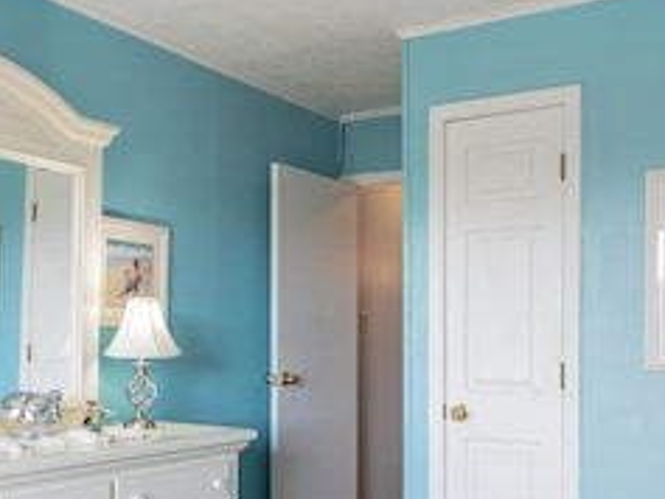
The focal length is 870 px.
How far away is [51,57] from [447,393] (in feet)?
6.29

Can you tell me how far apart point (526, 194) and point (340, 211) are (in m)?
1.42

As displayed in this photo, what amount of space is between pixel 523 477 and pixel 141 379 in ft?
4.74

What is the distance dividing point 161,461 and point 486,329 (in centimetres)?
133

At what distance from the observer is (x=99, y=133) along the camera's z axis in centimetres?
311

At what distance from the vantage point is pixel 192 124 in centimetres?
378

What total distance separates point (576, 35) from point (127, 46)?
5.58 ft

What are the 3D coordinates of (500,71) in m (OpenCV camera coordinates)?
(0.63, -0.66, 3.38)

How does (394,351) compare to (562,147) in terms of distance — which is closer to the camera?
(562,147)

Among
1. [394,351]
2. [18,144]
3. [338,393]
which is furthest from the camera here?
[394,351]

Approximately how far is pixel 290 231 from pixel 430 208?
0.87 m

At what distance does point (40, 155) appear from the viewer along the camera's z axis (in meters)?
2.92

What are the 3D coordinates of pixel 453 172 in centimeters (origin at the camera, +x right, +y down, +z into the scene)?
(47, -29, 343)

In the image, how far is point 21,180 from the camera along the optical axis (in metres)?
2.89

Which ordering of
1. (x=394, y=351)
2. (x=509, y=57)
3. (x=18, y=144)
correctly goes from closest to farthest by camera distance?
(x=18, y=144), (x=509, y=57), (x=394, y=351)

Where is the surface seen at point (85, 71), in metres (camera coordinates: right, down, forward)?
(-0.92, -0.65, 3.28)

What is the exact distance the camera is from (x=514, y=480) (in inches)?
125

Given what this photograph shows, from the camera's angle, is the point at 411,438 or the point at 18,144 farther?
the point at 411,438

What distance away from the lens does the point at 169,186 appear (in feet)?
11.9

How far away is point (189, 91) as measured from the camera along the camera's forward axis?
12.4 feet

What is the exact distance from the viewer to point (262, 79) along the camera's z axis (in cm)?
412

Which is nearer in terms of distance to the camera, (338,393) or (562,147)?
(562,147)

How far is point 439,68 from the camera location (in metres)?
3.51
